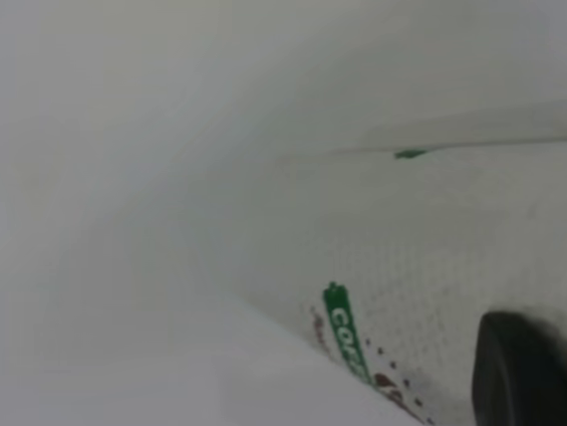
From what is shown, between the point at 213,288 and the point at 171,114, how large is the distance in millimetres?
85

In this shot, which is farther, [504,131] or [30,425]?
[30,425]

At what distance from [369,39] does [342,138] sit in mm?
39

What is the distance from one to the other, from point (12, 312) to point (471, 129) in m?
0.281

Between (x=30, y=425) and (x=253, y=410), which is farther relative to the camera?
(x=30, y=425)

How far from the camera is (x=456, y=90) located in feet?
0.713

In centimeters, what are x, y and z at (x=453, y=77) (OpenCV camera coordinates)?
(6.0, -4.8, 21.7)

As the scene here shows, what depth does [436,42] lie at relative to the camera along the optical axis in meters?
0.220

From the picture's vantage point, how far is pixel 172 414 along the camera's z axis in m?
0.315

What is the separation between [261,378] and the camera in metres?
0.280

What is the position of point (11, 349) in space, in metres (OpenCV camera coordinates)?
(-0.163, 0.082, 0.379)

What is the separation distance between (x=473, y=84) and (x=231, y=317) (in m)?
0.148

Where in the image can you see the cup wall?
[457, 271]

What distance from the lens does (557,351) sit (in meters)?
0.121

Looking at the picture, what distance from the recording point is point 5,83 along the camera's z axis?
300mm

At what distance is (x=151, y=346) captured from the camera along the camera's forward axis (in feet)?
1.045

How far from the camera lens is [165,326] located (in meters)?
0.311

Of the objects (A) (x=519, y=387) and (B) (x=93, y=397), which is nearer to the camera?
(A) (x=519, y=387)
